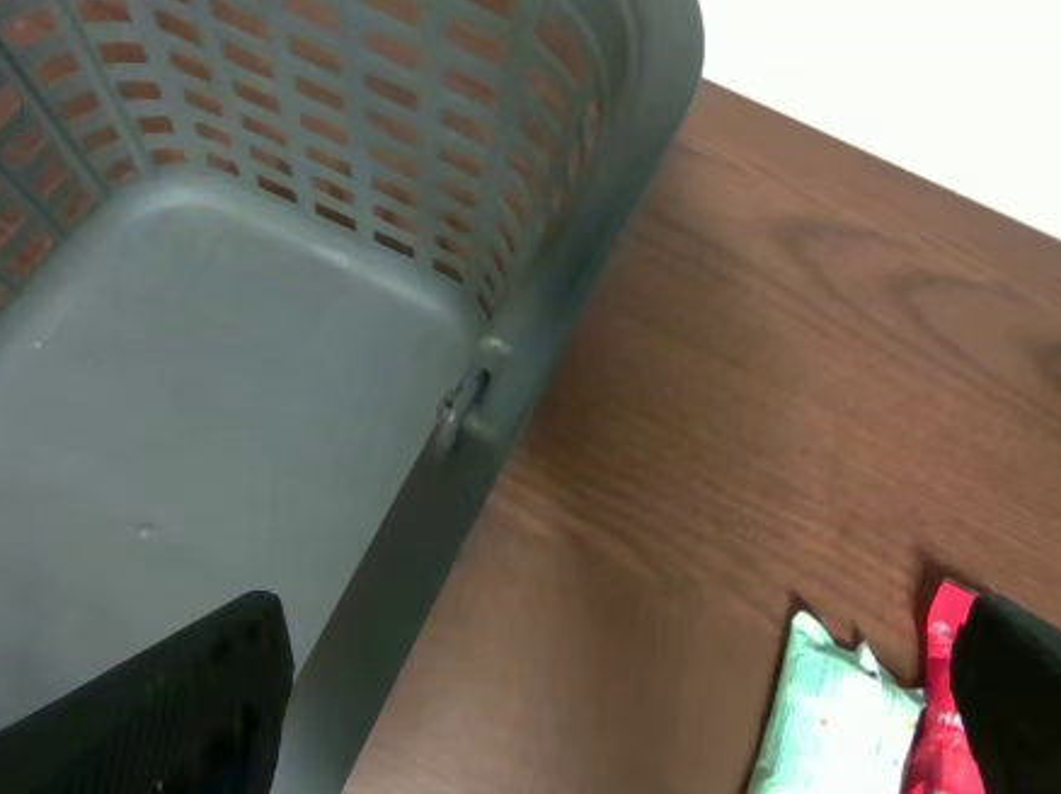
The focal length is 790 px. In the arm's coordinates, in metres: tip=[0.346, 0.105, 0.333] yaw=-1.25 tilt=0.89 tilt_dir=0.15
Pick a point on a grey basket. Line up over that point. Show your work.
Grey basket: at (248, 156)
Where the gripper would land: (472, 686)
Gap right in the picture ≈ -0.147 m
Gap up in the picture ≈ 0.266 m
Picture right, in the arm's axes = (cos(yaw), sin(yaw)) = (cos(-1.25), sin(-1.25)) = (0.315, -0.949)
Picture up, in the arm's axes = (-sin(yaw), cos(yaw)) = (0.949, 0.315)
Move = gap right · picture right + gap up · picture up = -0.147 · (0.315, -0.949) + 0.266 · (0.949, 0.315) = (0.206, 0.223) m
Goal = tip + move = (0.346, 0.105) + (0.206, 0.223) = (0.552, 0.328) m
Length of the move = √(0.206² + 0.223²) = 0.304 m
Lined up to begin with (within 0.02 m)? 0.304 ≥ 0.02, so no
